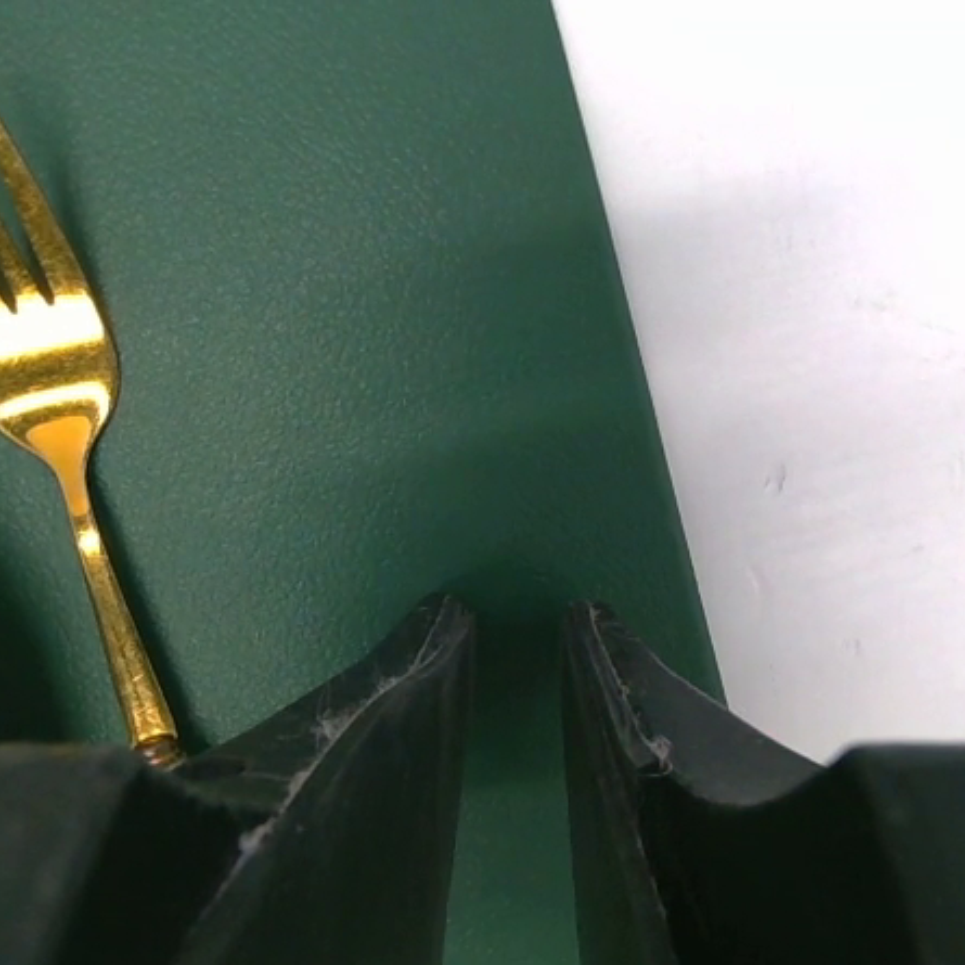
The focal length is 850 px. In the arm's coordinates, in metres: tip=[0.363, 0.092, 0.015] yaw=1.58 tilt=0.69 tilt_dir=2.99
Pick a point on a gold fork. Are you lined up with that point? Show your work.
Gold fork: at (24, 326)
Going straight down, the gripper lands at: (510, 613)
Error right in the picture ≈ -0.077 m
Error up in the picture ≈ 0.050 m
Picture right, in the arm's axes = (cos(yaw), sin(yaw)) = (cos(1.58), sin(1.58)) = (-0.009, 1.000)
Picture up, in the arm's axes = (-sin(yaw), cos(yaw)) = (-1.000, -0.009)
Move = error right * picture right + error up * picture up = -0.077 * (-0.009, 1.000) + 0.050 * (-1.000, -0.009) = (-0.049, -0.077) m
Goal = tip + move = (0.363, 0.092) + (-0.049, -0.077) = (0.314, 0.015) m
Distance to move = sqrt((-0.049)^2 + (-0.077)^2) = 0.091 m
Lined up (within 0.02 m)? 0.091 >= 0.02, so no
